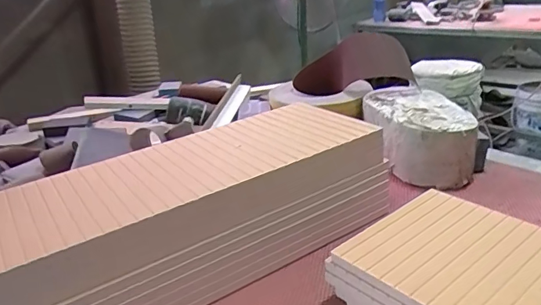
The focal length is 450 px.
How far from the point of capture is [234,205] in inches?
23.30

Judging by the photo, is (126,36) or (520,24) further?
(520,24)

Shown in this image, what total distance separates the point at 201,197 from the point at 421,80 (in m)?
1.58

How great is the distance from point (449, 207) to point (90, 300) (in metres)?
0.48

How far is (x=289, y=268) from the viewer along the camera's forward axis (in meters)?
0.66

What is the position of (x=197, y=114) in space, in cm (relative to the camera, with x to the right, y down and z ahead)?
(-16.8, -8.7, 103.6)

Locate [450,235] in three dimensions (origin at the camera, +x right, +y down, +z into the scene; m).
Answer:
(0.227, 0.105, 0.569)

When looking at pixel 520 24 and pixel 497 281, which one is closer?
pixel 497 281

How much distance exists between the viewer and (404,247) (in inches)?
21.88

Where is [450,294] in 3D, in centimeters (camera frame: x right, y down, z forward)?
(19.2, 15.1, 48.0)

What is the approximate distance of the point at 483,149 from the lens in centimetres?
83.2

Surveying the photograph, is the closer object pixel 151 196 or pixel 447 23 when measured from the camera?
pixel 151 196

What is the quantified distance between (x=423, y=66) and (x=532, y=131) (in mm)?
683

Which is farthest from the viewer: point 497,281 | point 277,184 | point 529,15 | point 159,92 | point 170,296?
point 529,15

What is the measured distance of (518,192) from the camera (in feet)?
2.57

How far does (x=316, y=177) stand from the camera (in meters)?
0.66

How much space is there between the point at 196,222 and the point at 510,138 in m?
2.12

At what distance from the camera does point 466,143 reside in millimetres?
786

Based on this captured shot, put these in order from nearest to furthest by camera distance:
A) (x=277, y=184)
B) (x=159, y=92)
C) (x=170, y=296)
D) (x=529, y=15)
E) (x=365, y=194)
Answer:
(x=170, y=296)
(x=277, y=184)
(x=365, y=194)
(x=159, y=92)
(x=529, y=15)

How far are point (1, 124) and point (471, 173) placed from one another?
106.8 centimetres

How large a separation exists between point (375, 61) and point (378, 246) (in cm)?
65.0

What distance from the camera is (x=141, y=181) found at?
24.37 inches

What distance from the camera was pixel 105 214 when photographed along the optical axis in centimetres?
54.4
